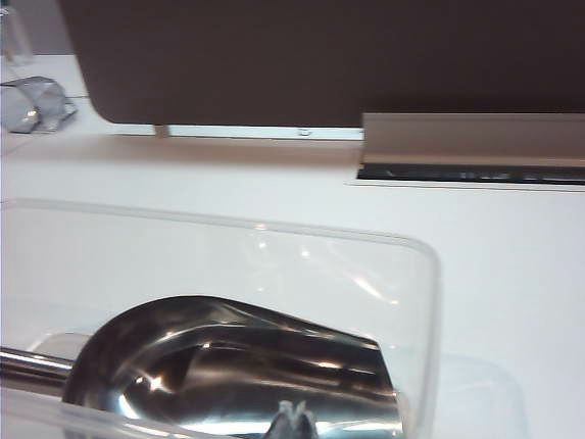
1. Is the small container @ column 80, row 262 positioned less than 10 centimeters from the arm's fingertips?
No
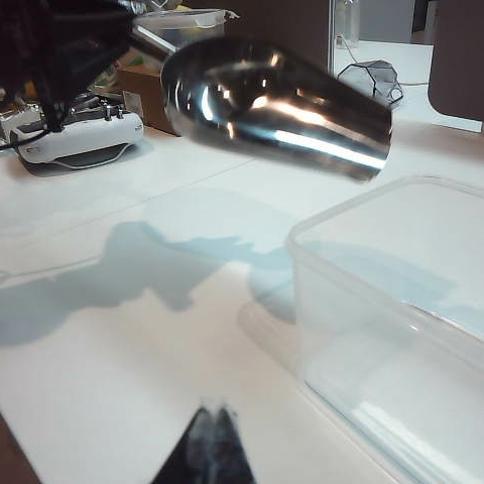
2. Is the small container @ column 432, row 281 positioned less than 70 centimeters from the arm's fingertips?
Yes
